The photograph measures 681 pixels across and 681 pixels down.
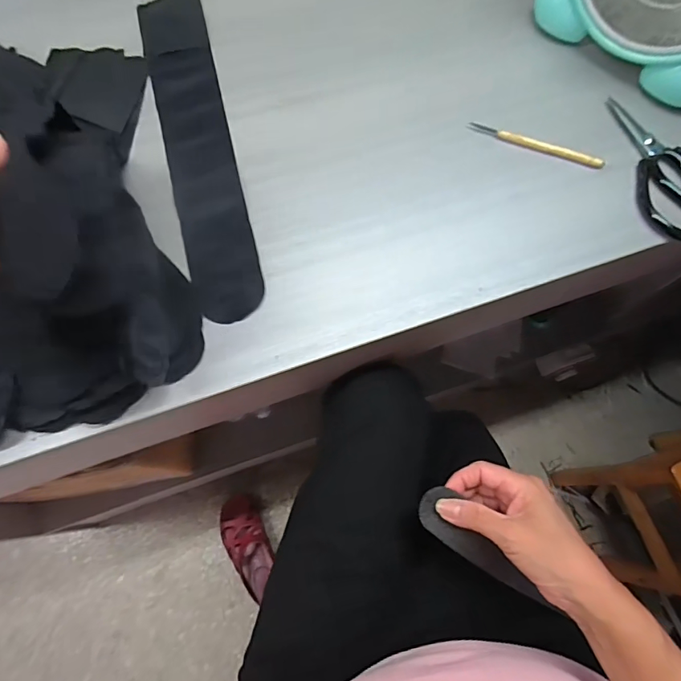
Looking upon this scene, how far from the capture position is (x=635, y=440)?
3.713 ft

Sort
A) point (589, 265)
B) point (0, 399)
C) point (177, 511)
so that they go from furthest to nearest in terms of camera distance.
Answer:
point (177, 511), point (589, 265), point (0, 399)

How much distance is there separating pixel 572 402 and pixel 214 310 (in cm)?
98.2

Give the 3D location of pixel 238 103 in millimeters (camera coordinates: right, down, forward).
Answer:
(-112, -261, 510)

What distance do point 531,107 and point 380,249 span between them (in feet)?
0.771

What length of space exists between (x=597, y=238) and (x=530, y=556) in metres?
0.306

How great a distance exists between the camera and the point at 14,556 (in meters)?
1.010

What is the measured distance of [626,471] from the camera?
83.5 cm

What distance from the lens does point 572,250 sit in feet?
1.491

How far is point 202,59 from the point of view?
0.527 m

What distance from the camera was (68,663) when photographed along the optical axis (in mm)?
979

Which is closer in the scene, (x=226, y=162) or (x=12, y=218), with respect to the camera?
(x=12, y=218)

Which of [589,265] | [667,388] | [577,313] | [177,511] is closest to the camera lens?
[589,265]

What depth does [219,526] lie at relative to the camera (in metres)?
1.027

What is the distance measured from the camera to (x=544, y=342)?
1030 mm

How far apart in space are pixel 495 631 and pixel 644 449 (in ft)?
2.986

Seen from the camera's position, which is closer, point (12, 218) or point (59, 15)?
point (12, 218)

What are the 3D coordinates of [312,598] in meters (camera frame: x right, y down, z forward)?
(-0.027, 0.249, 0.447)

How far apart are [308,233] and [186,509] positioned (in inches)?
32.62

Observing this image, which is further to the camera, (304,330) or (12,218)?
(304,330)

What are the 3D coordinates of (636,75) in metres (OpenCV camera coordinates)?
(0.326, -0.292, 0.511)

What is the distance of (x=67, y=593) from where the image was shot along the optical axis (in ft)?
3.345

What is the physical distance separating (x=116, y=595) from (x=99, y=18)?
1057 millimetres
